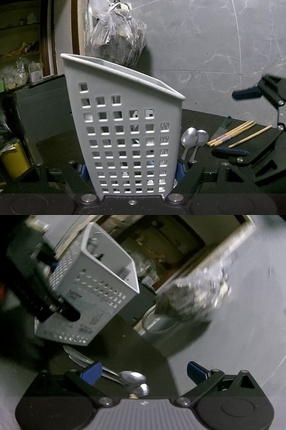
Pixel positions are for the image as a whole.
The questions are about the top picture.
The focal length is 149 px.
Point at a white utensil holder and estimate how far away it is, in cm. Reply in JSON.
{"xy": [127, 133], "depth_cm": 9.1}
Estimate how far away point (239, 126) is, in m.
0.326
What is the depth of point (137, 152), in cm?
9.8
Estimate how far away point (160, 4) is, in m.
0.448
